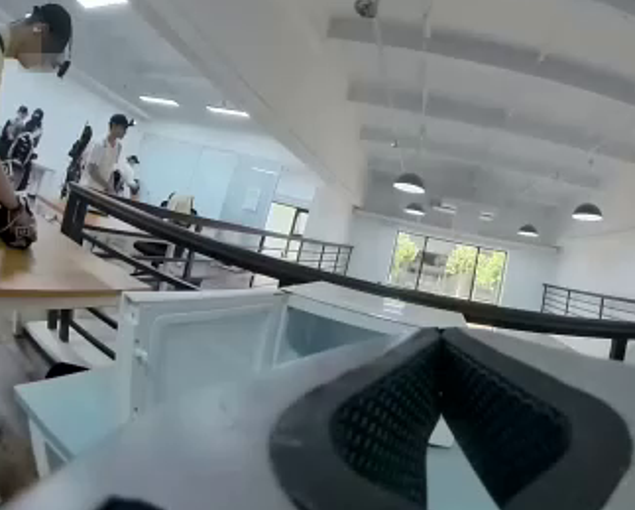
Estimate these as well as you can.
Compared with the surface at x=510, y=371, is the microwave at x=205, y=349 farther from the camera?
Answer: yes
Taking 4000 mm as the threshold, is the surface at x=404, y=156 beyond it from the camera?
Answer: yes
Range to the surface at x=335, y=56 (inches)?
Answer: roughly 149.5 in
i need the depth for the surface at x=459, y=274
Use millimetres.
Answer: roughly 5937 mm
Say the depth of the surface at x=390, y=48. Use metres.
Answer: roughly 3.229 m
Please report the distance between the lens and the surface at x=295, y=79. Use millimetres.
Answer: roughly 3384 mm
